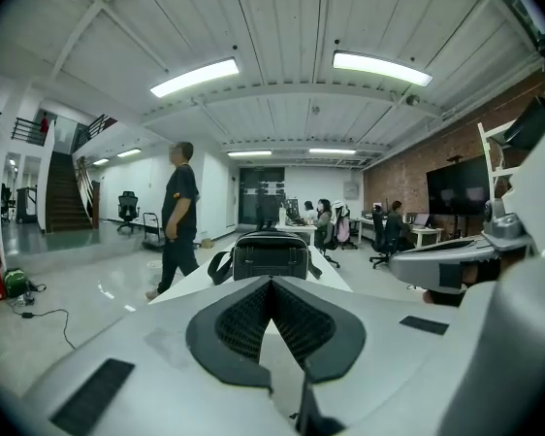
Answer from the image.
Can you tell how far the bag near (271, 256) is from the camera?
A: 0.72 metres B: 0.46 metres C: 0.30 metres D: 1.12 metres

B

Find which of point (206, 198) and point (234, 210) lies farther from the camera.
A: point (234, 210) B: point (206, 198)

A

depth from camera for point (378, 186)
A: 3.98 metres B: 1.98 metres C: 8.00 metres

A

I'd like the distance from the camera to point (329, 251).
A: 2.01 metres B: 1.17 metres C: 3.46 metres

C

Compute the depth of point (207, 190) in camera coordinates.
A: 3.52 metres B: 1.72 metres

A

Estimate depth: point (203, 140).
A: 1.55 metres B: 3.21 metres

B

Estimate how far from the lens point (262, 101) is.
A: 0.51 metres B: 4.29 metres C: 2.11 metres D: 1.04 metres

C

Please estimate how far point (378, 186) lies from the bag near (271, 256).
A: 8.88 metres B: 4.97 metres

B

